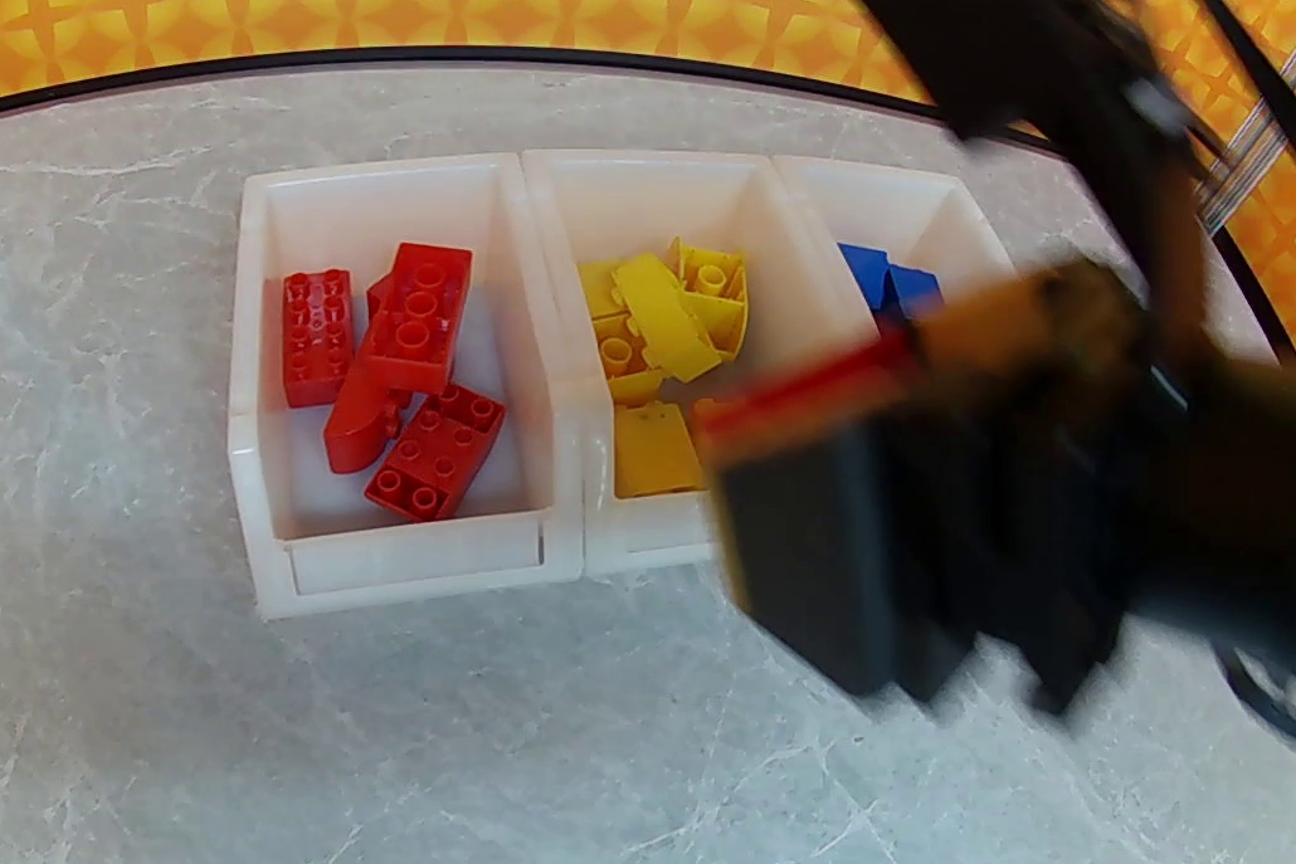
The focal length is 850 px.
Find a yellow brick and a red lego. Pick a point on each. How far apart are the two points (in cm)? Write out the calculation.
Yellow brick: pixel (680, 345), depth ≈ 32.7 cm
Red lego: pixel (449, 435), depth ≈ 34.0 cm
Difference across the image ≈ 9.8 cm
Depth difference = 34.0 - 32.7 = 1.3 cm
Distance = sqrt(difference across the image^2 + depth difference^2) = sqrt(9.8^2 + 1.3^2) = 9.9 cm
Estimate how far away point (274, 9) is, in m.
0.465
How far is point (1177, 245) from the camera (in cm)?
10.5
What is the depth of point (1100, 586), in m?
0.118
